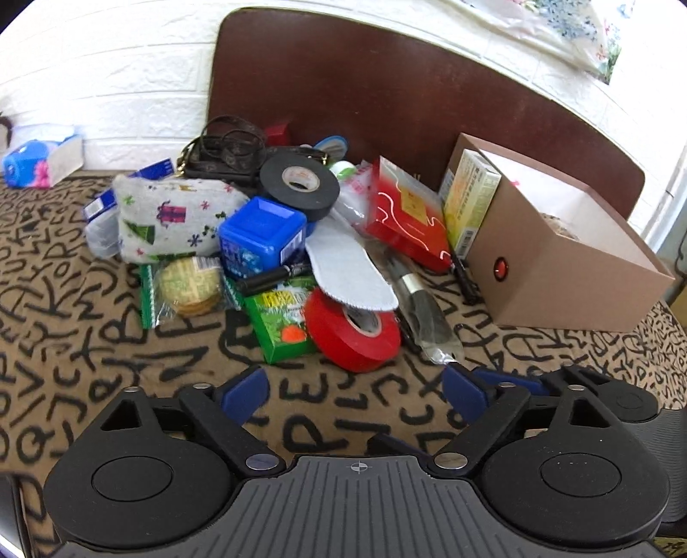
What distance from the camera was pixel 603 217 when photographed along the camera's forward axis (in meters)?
0.433

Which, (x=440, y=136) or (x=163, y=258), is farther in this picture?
(x=440, y=136)

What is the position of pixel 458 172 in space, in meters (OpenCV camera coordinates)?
(0.124, -0.145, 0.357)

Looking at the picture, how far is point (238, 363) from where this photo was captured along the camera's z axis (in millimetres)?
203

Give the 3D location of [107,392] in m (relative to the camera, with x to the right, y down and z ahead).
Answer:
(-0.162, 0.066, 0.154)

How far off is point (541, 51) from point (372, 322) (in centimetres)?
51.9

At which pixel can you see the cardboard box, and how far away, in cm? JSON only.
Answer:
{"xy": [571, 262], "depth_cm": 24.8}

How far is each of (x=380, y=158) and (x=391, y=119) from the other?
0.273ft

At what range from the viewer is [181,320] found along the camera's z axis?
0.216 m

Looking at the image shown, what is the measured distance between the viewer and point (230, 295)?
241mm

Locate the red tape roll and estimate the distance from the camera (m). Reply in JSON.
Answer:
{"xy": [354, 328], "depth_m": 0.214}

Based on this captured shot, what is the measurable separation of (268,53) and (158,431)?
439mm

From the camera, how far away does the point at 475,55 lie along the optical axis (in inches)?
14.12

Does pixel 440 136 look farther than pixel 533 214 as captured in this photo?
Yes

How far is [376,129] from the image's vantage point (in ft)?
1.352

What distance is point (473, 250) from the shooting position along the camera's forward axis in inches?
14.25

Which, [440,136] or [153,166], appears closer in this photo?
[153,166]

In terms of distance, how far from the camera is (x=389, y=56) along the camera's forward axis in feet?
1.120

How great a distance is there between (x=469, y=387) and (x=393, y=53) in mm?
420
